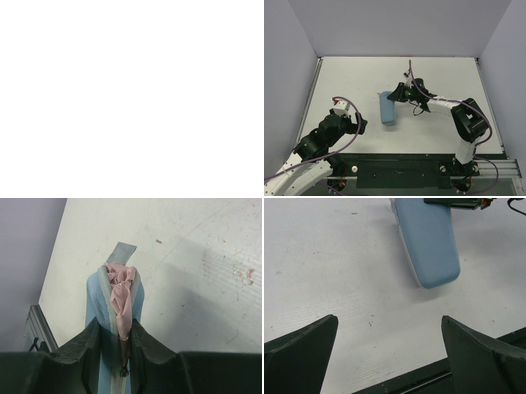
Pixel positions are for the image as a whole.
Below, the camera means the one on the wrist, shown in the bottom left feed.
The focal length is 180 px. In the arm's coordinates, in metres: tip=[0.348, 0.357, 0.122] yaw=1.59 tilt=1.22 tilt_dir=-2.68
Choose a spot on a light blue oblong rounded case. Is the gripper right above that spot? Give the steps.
Light blue oblong rounded case: at (92, 301)
Where the gripper would land: (186, 322)
Error right in the picture ≈ -0.002 m
Error up in the picture ≈ 0.015 m
Picture right, in the arm's axes = (cos(yaw), sin(yaw)) = (cos(1.59), sin(1.59)) = (-0.019, 1.000)
Picture up, in the arm's axes = (-sin(yaw), cos(yaw)) = (-1.000, -0.019)
Move = error right · picture right + error up · picture up = -0.002 · (-0.019, 1.000) + 0.015 · (-1.000, -0.019) = (-0.015, -0.002) m
New position = tip + move = (0.348, 0.357) + (-0.015, -0.002) = (0.333, 0.355) m
Distance to move = √((-0.015)² + (-0.002)²) = 0.015 m
Lined up (within 0.02 m)? 0.015 < 0.02, so yes
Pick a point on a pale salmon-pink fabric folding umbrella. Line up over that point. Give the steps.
Pale salmon-pink fabric folding umbrella: at (123, 288)
Where the gripper would land: (186, 322)
Error right in the picture ≈ 0.021 m, after correcting for the viewing angle (in raw pixels, the point is left of the landing spot)
Error up in the picture ≈ 0.023 m
Picture right, in the arm's axes = (cos(yaw), sin(yaw)) = (cos(1.59), sin(1.59)) = (-0.019, 1.000)
Picture up, in the arm's axes = (-sin(yaw), cos(yaw)) = (-1.000, -0.019)
Move = error right · picture right + error up · picture up = 0.021 · (-0.019, 1.000) + 0.023 · (-1.000, -0.019) = (-0.023, 0.021) m
New position = tip + move = (0.348, 0.357) + (-0.023, 0.021) = (0.325, 0.378) m
Distance to move = √((-0.023)² + 0.021²) = 0.031 m
Already lined up (within 0.02 m)? 0.031 ≥ 0.02, so no
